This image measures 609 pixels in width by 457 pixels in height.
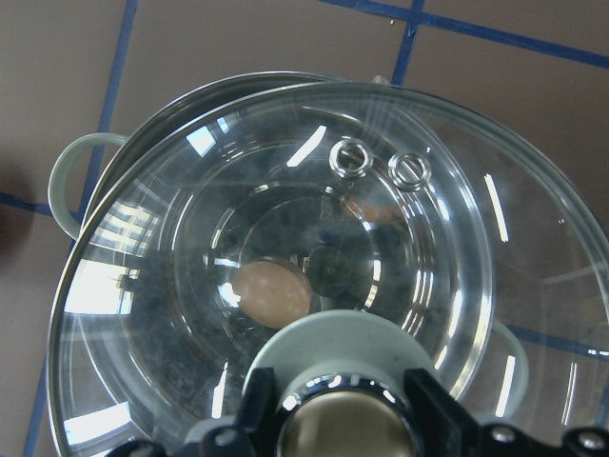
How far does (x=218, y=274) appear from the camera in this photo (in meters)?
0.251

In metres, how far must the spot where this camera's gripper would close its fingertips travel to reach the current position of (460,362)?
0.120

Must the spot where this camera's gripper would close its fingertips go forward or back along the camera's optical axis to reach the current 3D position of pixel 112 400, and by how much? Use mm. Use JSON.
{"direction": "forward", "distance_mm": 45}

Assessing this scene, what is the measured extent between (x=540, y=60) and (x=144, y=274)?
35.2 cm

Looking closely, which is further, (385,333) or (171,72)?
(171,72)

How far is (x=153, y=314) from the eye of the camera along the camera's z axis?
0.225 metres

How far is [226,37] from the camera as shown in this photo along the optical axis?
0.381 meters

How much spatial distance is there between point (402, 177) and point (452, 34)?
20.7cm

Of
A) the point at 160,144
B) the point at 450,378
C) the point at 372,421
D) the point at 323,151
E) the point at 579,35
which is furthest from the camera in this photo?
the point at 579,35

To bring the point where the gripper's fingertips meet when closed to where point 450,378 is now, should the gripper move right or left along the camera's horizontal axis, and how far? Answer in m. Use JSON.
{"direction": "right", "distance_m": 0.069}

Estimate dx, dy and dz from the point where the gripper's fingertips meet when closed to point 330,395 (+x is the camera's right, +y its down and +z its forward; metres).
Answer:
(-0.005, -0.011, -0.034)

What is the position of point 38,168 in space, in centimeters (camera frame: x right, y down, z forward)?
(-24.4, -5.2, 39.4)

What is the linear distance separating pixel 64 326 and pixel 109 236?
0.044m

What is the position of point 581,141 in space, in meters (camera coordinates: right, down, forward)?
(0.227, -0.070, 0.366)

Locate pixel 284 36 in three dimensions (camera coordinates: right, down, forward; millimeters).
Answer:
(-23, -162, 378)

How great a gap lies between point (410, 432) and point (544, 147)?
32.1 cm

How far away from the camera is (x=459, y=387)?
25.0 cm

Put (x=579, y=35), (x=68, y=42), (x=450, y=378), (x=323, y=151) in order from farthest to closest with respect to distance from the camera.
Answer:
(x=68, y=42), (x=579, y=35), (x=450, y=378), (x=323, y=151)

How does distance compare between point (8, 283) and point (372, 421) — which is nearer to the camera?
point (372, 421)

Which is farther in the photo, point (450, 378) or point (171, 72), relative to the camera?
point (171, 72)

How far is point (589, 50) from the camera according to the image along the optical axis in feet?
1.193

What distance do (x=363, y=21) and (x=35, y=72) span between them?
0.966ft

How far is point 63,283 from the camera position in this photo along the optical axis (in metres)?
0.197

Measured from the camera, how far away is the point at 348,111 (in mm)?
205

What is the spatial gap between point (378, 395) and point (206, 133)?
0.450 ft

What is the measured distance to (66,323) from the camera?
0.646 feet

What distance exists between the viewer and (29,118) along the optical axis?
39.3 cm
